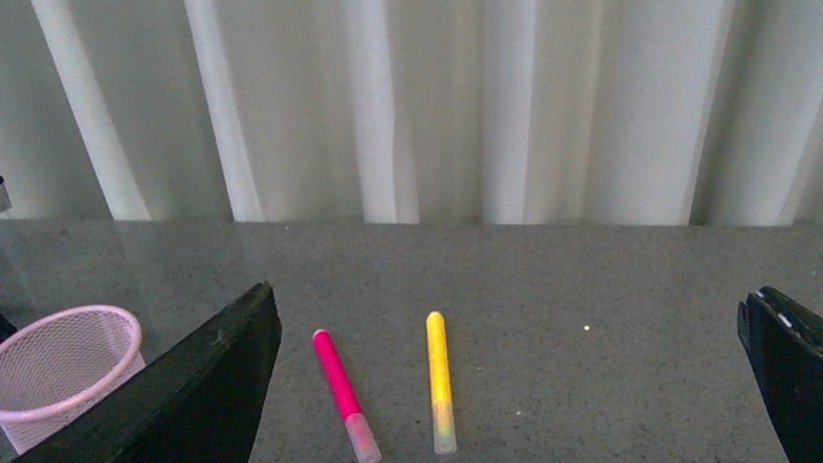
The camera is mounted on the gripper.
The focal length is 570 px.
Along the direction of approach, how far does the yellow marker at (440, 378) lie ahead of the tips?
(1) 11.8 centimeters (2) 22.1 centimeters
2
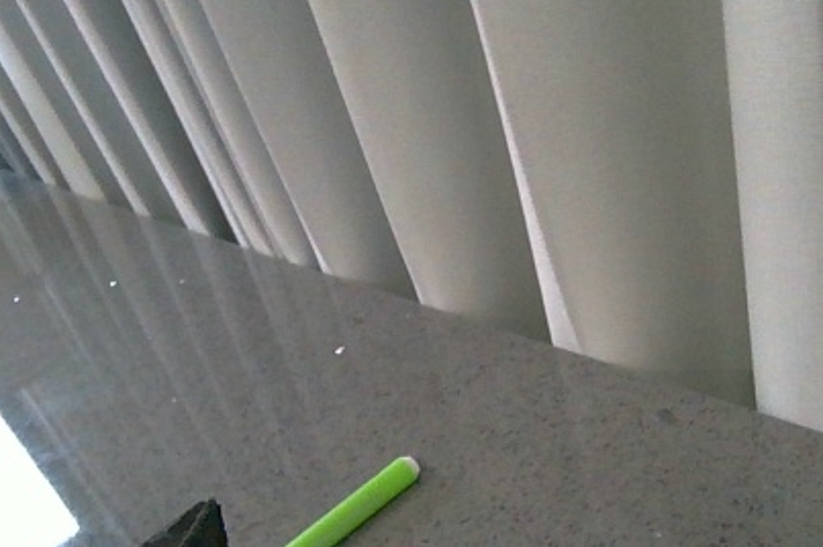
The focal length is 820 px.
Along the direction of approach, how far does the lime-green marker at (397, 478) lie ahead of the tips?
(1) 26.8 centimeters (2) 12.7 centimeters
1
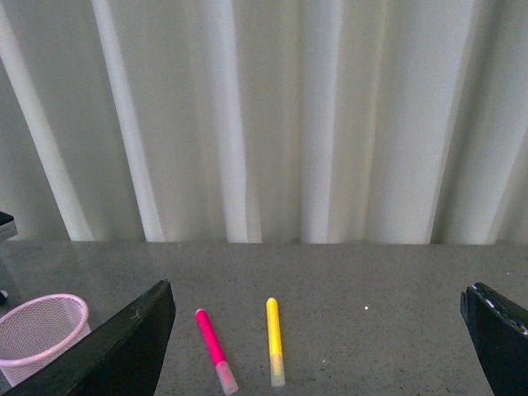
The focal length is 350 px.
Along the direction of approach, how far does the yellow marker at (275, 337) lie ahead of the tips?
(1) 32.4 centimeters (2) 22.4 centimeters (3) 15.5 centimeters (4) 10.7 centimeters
2
